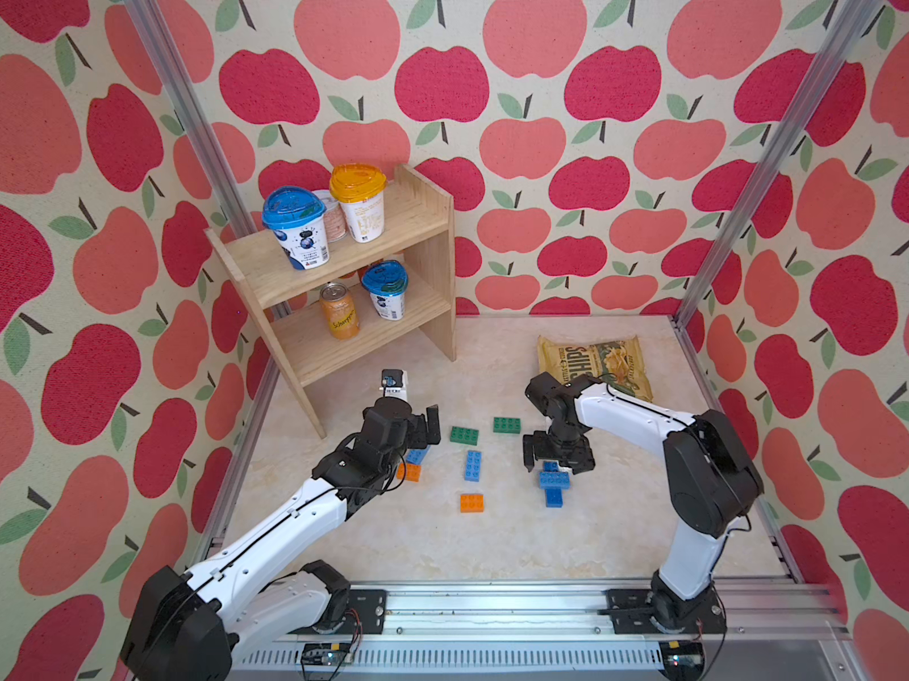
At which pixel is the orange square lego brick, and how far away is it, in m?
(469, 503), 0.871 m
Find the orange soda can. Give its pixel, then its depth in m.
(338, 307), 0.818 m
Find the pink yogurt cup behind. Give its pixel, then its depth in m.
(338, 232), 0.760 m
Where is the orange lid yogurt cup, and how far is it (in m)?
(365, 221), 0.722 m
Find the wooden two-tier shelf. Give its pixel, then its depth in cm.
(420, 239), 79.2 cm
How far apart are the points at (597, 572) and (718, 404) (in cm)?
58.9
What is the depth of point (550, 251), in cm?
110.8
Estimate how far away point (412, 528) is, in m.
0.857
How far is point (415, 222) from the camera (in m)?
0.805
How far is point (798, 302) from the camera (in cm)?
83.3
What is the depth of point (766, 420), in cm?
92.6
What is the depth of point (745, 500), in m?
0.505
